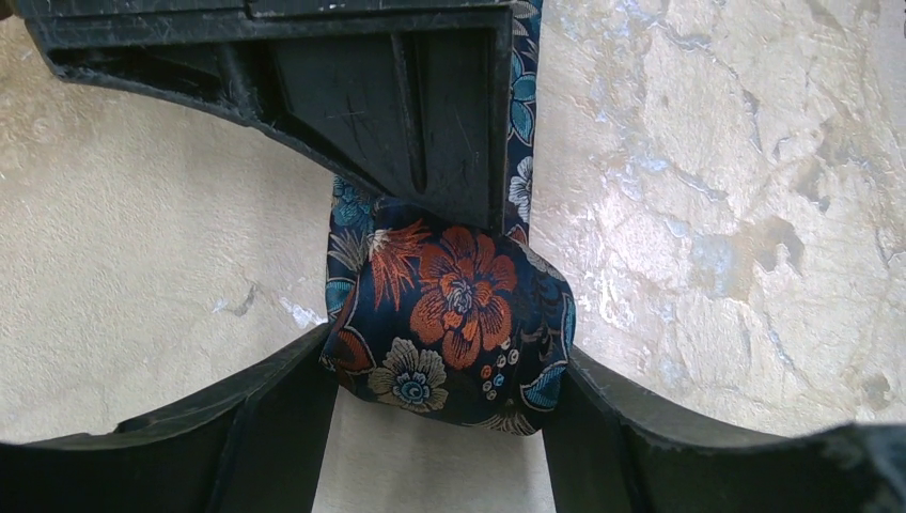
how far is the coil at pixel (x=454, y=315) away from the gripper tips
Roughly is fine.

about 4 cm

